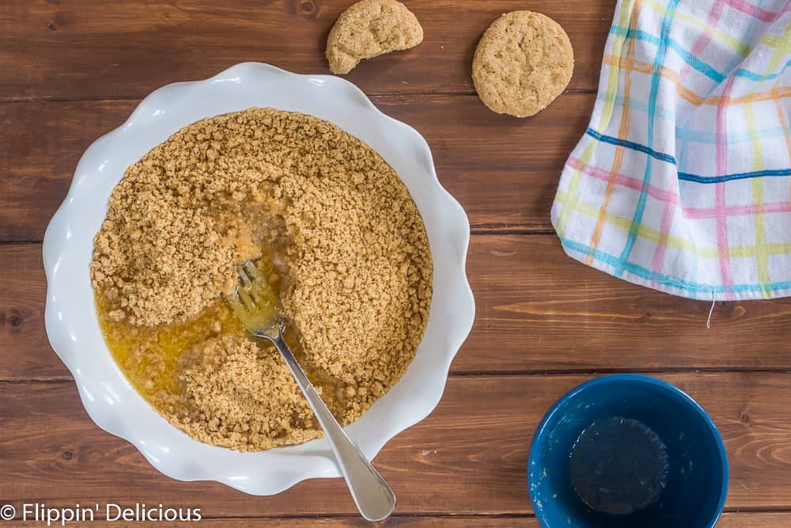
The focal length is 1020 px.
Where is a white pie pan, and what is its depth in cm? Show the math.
Position in the image: (88, 221)
Endpoints: (50, 341), (458, 205)
Span in the image = sqrt((458 - 50)**2 + (341 - 205)**2) = 430 px
Real span ~ 26.5 cm
Depth = focal length * real span / span in the image = 1020 * 26.5 / 430 = 62.9 cm
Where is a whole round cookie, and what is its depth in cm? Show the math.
Position in the image: (522, 63)
Endpoints: (493, 110), (550, 18)
Span in the image = sqrt((550 - 493)**2 + (110 - 18)**2) = 108 px
Real span ~ 6.9 cm
Depth = focal length * real span / span in the image = 1020 * 6.9 / 108 = 65.2 cm
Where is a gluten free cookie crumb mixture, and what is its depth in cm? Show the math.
Position in the image: (307, 258)
Endpoints: (103, 327), (421, 220)
Span in the image = sqrt((421 - 103)**2 + (327 - 220)**2) = 336 px
Real span ~ 20.7 cm
Depth = focal length * real span / span in the image = 1020 * 20.7 / 336 = 62.8 cm
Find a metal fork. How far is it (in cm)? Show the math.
Position in the image: (346, 453)
Endpoints: (240, 267), (384, 517)
Span in the image = sqrt((384 - 240)**2 + (517 - 267)**2) = 289 px
Real span ~ 17.7 cm
Depth = focal length * real span / span in the image = 1020 * 17.7 / 289 = 62.5 cm
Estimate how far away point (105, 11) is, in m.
0.65
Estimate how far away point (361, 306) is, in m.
0.62
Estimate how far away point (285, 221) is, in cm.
61.3
